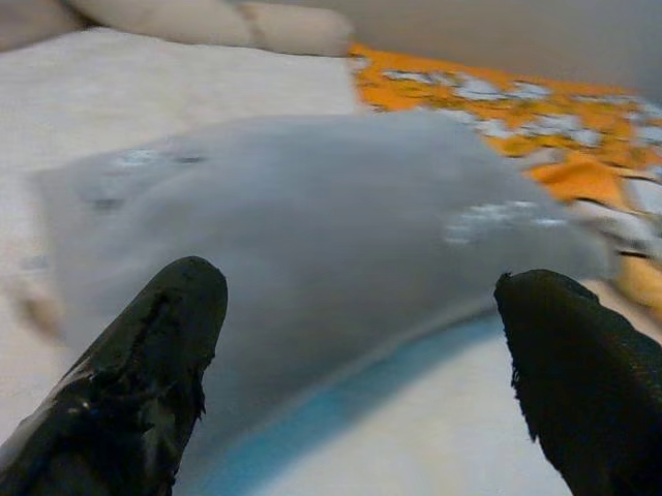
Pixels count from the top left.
<question>does the camera sit more than 41 centimeters from the spot at pixel (16, 324)
a. Yes
b. No</question>
<answer>b.</answer>
<question>does the camera sit more than 70 centimeters from the spot at pixel (24, 240)
a. Yes
b. No</question>
<answer>b.</answer>
<question>does the camera sit more than 62 centimeters from the spot at pixel (428, 406)
a. No
b. Yes</question>
<answer>a.</answer>
<question>does the camera sit more than 30 centimeters from the spot at pixel (536, 159)
a. Yes
b. No</question>
<answer>a.</answer>
